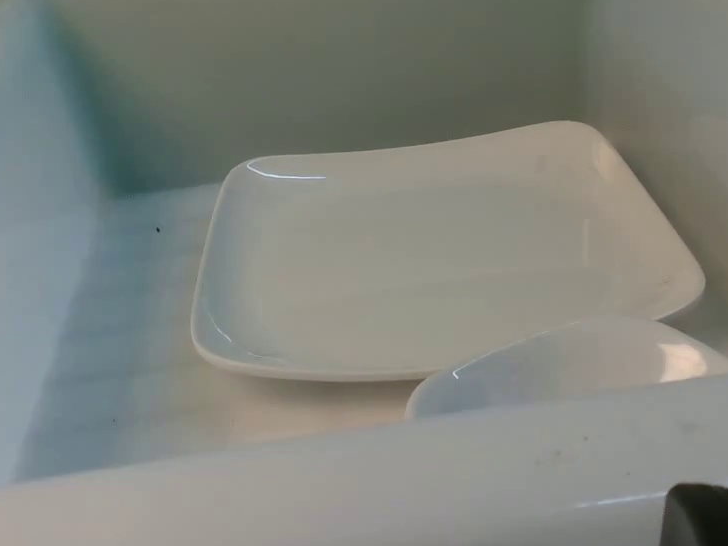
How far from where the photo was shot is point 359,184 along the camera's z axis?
1.891ft

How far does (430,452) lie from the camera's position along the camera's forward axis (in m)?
0.150

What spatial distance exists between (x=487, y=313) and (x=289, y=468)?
295mm

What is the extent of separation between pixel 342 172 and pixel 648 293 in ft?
0.755

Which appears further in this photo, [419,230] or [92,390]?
[419,230]

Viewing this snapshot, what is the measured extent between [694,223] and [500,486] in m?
0.364

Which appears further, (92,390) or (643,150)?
(643,150)

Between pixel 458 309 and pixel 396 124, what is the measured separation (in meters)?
0.203

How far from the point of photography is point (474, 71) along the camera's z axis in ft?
1.944

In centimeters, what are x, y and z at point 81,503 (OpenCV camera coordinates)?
(-4.6, 3.8, 14.8)

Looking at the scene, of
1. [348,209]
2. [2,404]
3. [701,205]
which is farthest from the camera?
[348,209]

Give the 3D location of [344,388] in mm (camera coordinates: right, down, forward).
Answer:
(-9, 51, 398)

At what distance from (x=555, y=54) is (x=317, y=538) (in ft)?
1.661

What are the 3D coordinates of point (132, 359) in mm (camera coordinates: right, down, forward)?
(-111, 42, 436)

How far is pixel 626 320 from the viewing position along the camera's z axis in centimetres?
34.7

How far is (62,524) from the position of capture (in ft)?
0.476

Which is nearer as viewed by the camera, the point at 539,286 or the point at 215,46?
the point at 539,286

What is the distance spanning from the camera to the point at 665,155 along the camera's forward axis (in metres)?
0.496

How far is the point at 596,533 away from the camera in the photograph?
0.451 feet

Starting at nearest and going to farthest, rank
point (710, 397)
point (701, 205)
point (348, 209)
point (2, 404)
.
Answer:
1. point (710, 397)
2. point (2, 404)
3. point (701, 205)
4. point (348, 209)

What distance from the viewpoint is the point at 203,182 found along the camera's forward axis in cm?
61.2

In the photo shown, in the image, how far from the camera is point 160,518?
0.144m

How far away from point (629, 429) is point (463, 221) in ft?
1.231
